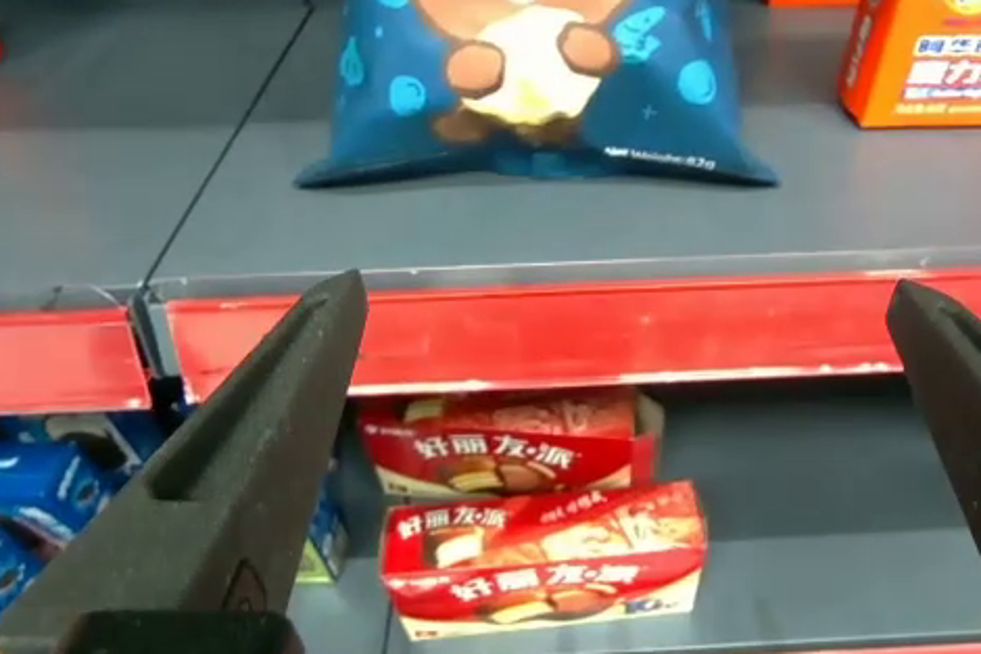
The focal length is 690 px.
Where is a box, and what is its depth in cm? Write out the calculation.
Pixel: (529, 561)
Edge pixels: (382, 576), (704, 547)
Size in pixels = √((704 − 382)² + (576 − 547)²) = 323 px
Actual size ≈ 23.7 cm
Distance = focal length × actual size / size in pixels = 690 × 23.7 / 323 = 50.6 cm
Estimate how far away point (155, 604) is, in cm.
6.3
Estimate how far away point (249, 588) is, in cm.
7.8
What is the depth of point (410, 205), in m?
0.290
